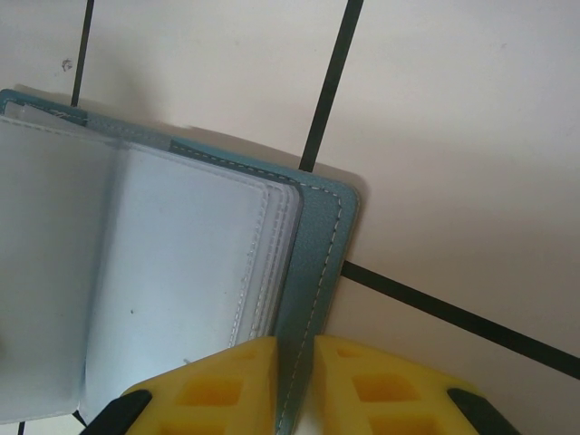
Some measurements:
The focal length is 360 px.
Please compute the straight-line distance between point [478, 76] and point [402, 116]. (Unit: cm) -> About 1.6 centimetres.
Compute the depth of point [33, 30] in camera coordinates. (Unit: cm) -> Maybe 14.2 centimetres.
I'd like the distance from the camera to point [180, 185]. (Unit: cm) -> 9.4 centimetres.
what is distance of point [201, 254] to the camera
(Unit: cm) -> 9.3 centimetres.
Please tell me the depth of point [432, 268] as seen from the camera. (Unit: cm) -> Roughly 7.8 centimetres from the viewpoint.
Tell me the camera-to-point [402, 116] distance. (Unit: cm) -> The depth is 7.9 centimetres.
